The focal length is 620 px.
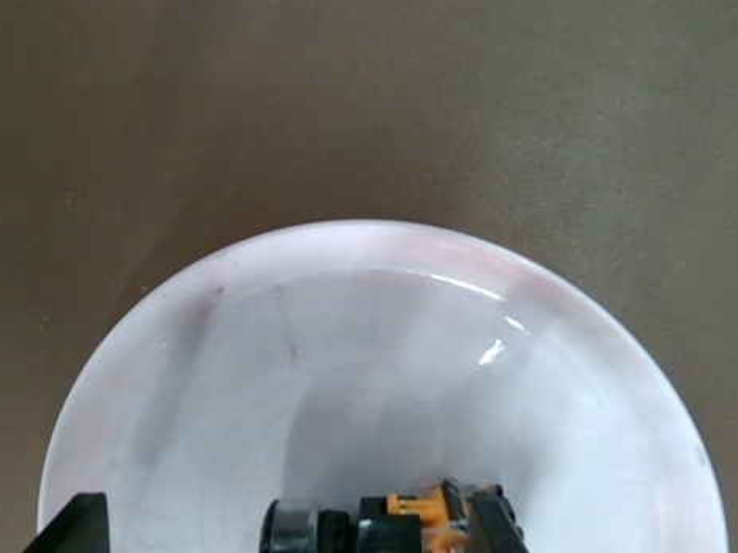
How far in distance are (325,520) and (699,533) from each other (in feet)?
0.32

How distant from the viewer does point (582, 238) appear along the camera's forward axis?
17.3 cm

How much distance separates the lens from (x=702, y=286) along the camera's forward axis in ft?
0.57

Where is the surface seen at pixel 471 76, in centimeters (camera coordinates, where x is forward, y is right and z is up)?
(17.1, 2.8, 5.5)

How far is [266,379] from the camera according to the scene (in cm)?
17.9

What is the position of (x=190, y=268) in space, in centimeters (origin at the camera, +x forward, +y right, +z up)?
(16.6, -4.9, 0.2)

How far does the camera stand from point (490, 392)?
0.576ft

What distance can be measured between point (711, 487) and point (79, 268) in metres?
0.18

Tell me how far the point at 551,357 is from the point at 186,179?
116mm

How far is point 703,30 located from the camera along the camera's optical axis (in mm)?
167

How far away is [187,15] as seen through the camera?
0.17 meters

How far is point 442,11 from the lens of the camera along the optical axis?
171mm

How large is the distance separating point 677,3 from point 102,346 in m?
0.18

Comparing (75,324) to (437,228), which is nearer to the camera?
(437,228)

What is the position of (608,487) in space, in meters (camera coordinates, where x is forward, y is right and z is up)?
(0.174, 0.067, -0.059)

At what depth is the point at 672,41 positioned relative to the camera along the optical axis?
0.551ft

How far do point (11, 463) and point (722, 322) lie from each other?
8.59 inches

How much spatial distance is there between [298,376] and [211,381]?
26 mm

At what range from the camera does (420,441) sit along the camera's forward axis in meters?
0.18
